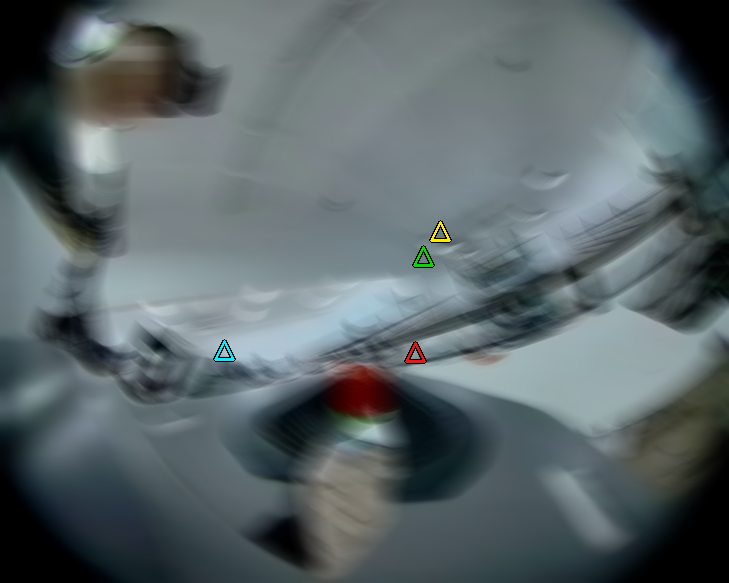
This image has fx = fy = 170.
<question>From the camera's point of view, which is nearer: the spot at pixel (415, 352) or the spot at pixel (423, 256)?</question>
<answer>the spot at pixel (415, 352)</answer>
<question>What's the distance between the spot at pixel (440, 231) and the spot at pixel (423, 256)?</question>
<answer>1.19m</answer>
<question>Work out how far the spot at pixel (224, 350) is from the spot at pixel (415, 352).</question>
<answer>7.08m</answer>
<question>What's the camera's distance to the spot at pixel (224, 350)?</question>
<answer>5.66m</answer>
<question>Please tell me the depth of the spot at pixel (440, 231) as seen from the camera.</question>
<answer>5.98m</answer>
